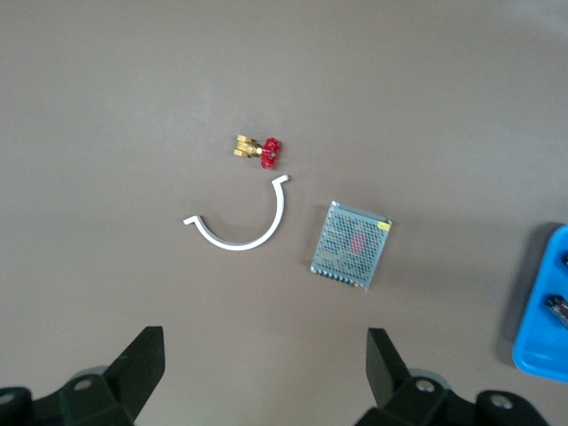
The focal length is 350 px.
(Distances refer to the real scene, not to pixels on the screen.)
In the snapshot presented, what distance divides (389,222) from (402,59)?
266mm

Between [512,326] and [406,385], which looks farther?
[512,326]

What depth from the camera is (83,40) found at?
59.6cm

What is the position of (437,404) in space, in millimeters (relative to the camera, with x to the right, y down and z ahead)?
(42, 53, 96)

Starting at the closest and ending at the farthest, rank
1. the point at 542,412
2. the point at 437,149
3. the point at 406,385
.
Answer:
the point at 406,385
the point at 437,149
the point at 542,412

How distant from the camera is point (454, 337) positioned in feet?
2.005

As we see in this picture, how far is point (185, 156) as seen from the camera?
60.9 centimetres

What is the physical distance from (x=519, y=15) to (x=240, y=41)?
0.443 metres

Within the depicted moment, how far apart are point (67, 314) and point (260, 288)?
1.283 feet

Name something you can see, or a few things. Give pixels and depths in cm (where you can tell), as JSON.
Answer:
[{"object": "red-handled brass valve", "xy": [260, 149], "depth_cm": 57.3}, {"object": "metal mesh power supply", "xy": [350, 247]}]

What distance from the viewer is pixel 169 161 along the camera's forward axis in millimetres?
613

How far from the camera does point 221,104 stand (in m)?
0.591

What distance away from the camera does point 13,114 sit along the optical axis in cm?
62.5

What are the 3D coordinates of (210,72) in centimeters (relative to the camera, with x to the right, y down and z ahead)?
(-13.0, -24.7, 58.5)

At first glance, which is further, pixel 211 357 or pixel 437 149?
pixel 211 357

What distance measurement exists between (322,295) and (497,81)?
18.06 inches

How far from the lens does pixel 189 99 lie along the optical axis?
59.5 centimetres

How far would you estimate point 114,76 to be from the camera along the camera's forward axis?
601 mm
